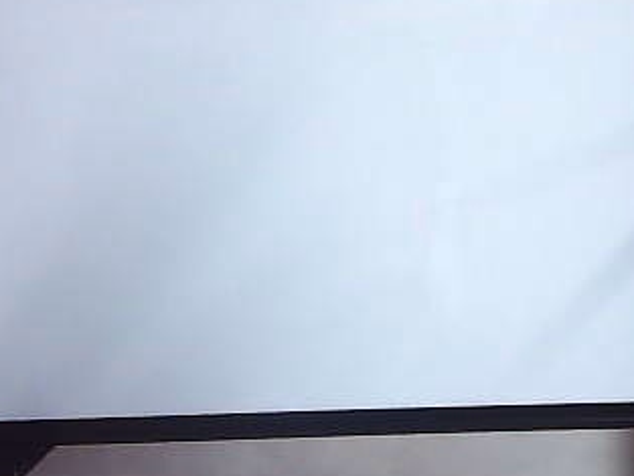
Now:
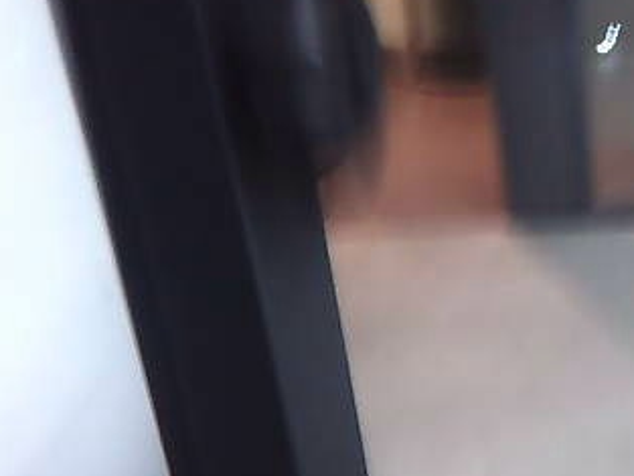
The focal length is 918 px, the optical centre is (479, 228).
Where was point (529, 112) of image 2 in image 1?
out of view
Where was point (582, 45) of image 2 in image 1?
out of view
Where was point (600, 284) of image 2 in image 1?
hidden
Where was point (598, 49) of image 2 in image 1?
out of view
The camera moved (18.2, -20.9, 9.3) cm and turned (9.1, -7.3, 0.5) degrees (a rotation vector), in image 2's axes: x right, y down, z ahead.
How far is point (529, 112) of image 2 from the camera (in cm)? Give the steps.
Match in image 1: out of view, so can't triangulate
Estimated depth ≈ 282.1 cm
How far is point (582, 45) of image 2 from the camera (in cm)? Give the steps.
Match in image 1: out of view, so can't triangulate
Estimated depth ≈ 270.6 cm
